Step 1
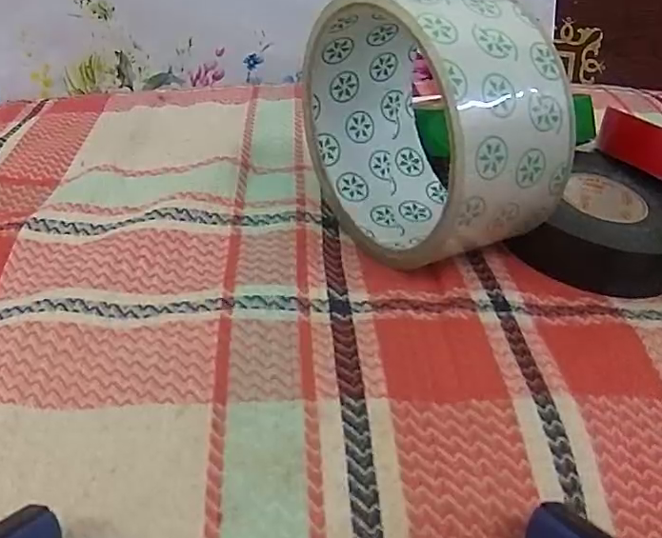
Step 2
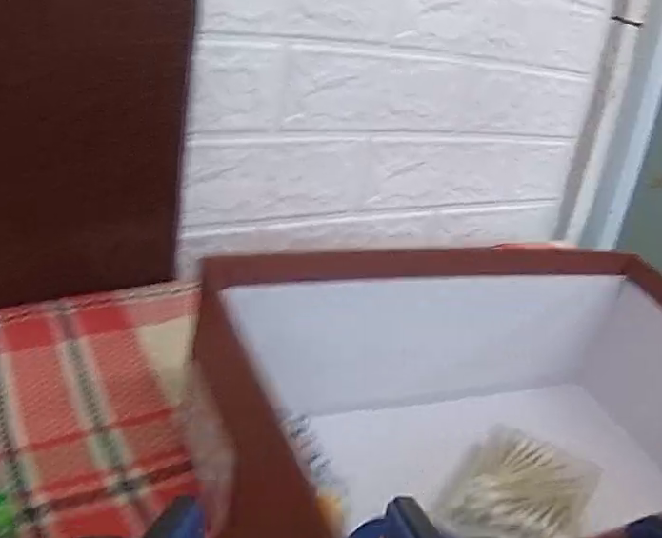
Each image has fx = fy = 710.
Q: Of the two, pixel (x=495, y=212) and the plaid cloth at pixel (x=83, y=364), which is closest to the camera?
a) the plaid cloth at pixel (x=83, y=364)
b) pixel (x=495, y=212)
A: a)
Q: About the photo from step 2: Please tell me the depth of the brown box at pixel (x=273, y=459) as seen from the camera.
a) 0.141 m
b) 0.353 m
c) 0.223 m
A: c)
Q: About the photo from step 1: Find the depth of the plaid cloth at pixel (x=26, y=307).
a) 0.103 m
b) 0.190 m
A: b)
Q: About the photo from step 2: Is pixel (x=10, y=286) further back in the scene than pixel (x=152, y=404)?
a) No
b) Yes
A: b)
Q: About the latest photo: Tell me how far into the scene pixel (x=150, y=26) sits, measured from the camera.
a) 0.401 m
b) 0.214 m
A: a)
